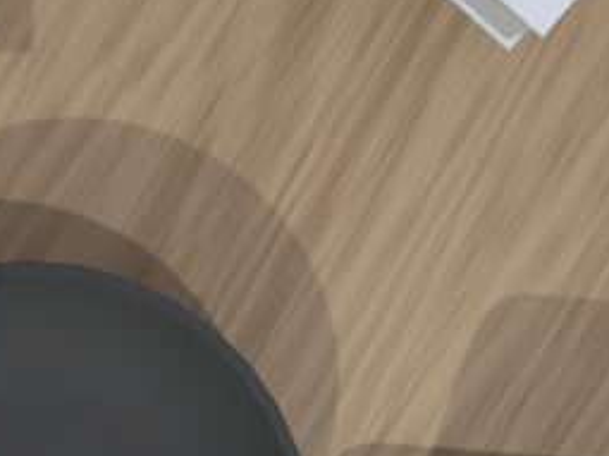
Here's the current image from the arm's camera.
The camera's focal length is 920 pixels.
Given 0.48m, is the point at x=82, y=318 nearer the camera than that? Write 1 for yes and 0 for no.
Answer: 1
does the point at x=39, y=378 exceed 0.4m in distance from the camera
Write 1 for yes and 0 for no.
Answer: 0
For this image, determine the depth of the point at x=388, y=330. [metres] Digits only.
Answer: 0.228
The point at x=89, y=134 is how far from the camera, in metres? Digits only.
Answer: 0.215
